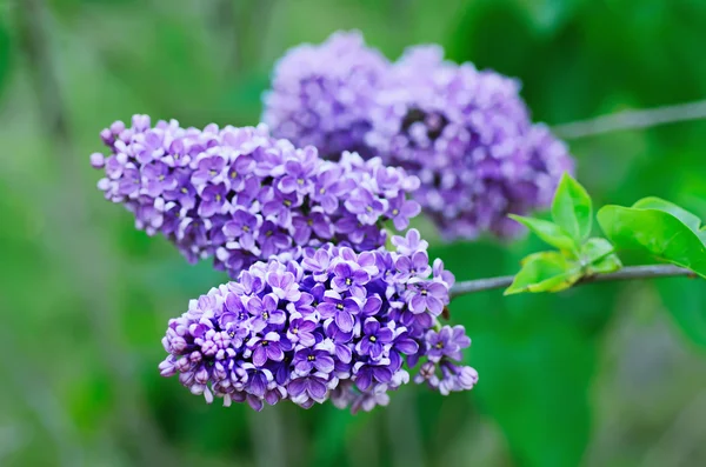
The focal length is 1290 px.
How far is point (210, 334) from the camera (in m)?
0.415
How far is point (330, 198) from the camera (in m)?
0.473
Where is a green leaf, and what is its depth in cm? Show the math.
Location: (545, 273)
Edge pixels: (505, 291), (579, 266)
Size in the image = sqrt((579 - 505)**2 + (291 - 266)**2) = 78 px
Real size ~ 2.8 cm
Depth = focal length * real size / size in the image = 1290 * 2.8 / 78 = 46.3 cm
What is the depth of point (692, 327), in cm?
64.5
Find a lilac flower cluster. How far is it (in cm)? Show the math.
Location: (246, 191)
Edge pixels: (93, 165), (415, 214)
Size in the image = sqrt((415 - 93)**2 + (214 - 165)**2) = 326 px
Real size ~ 12.0 cm
Depth = focal length * real size / size in the image = 1290 * 12.0 / 326 = 47.5 cm
